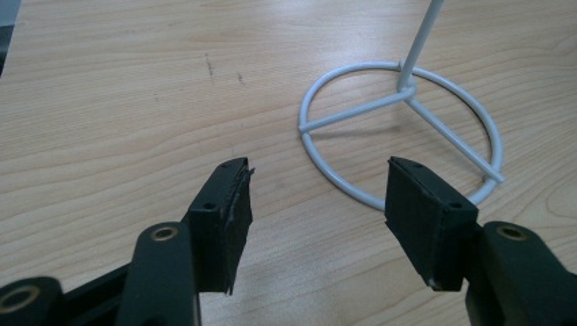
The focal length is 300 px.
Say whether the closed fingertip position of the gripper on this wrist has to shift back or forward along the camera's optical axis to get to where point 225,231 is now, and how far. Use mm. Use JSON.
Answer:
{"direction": "back", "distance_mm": 42}

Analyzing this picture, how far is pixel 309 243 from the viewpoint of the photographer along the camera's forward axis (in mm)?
155

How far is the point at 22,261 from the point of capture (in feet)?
0.476

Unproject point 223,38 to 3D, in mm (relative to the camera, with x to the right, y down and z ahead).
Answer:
(-57, -110, 258)

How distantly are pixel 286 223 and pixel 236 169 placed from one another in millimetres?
78

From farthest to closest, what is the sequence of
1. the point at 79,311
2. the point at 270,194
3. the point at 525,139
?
the point at 525,139
the point at 270,194
the point at 79,311

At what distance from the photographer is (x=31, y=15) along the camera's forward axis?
268 mm

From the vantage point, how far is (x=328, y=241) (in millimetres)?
156

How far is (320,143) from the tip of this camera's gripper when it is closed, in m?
0.084

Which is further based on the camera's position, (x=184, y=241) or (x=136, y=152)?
(x=136, y=152)

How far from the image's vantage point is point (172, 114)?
20.5 cm

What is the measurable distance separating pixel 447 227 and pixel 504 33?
1.006 ft

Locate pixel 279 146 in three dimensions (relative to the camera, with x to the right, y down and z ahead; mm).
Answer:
(-6, -11, 192)

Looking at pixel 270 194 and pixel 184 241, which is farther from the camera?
pixel 270 194

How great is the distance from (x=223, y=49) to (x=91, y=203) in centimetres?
15.7

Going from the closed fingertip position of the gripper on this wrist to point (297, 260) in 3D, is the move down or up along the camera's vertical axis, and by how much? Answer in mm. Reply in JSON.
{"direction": "down", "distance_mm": 42}

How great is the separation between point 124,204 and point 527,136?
0.266 m

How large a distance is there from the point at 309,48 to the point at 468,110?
136 millimetres

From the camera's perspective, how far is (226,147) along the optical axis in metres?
0.190

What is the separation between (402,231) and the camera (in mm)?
92

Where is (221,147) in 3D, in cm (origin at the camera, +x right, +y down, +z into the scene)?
(-4.3, -1.0, 19.0)

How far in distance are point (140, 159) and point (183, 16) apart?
0.166 meters

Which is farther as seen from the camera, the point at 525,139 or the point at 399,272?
the point at 525,139

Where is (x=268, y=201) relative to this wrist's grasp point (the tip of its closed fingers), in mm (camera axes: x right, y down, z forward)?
(-21, 14, 55)

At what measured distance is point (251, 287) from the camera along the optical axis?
142 millimetres

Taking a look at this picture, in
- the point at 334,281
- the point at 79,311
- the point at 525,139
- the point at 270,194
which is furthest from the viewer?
the point at 525,139

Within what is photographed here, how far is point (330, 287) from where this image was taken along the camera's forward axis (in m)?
0.143
